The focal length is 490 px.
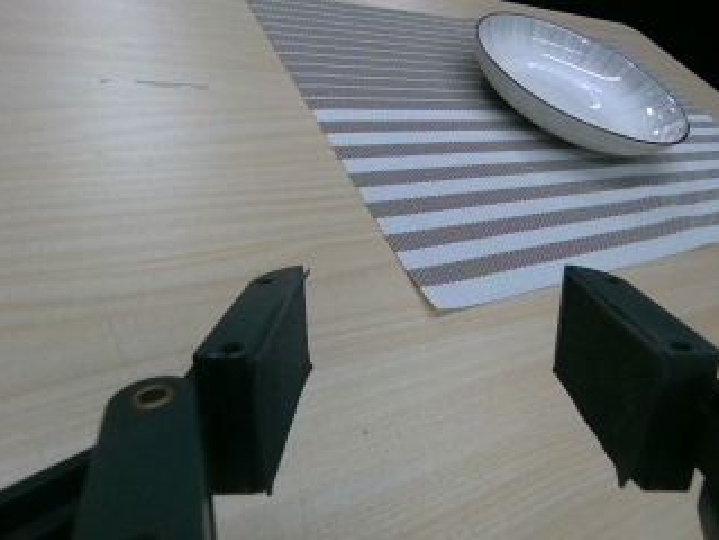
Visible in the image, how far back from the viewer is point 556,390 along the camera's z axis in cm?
20.1

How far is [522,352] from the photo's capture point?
0.690 ft

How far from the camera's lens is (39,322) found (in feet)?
0.547

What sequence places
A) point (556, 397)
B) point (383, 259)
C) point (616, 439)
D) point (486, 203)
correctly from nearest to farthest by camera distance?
point (616, 439)
point (556, 397)
point (383, 259)
point (486, 203)

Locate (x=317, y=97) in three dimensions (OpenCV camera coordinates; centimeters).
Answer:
(-2.5, -10.5, 30.1)

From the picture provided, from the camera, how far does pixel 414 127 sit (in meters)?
0.308

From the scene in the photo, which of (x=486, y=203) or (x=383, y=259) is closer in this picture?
(x=383, y=259)

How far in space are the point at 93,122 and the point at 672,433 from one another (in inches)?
10.03

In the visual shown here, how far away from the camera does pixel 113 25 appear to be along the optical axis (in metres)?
0.292

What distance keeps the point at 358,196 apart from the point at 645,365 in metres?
0.191

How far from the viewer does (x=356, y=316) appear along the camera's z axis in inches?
7.89

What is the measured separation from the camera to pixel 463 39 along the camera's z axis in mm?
431

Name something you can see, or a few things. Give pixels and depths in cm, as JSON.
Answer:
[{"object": "placemat", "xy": [549, 192], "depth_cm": 30.0}, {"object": "bowl", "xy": [578, 79], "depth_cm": 42.1}]

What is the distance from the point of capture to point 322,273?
0.211m

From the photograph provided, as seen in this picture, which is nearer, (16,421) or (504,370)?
(16,421)

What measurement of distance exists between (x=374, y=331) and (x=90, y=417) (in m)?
0.100

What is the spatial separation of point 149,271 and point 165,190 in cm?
4.6

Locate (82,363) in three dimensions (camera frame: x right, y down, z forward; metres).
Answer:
(-0.088, 0.030, 0.161)
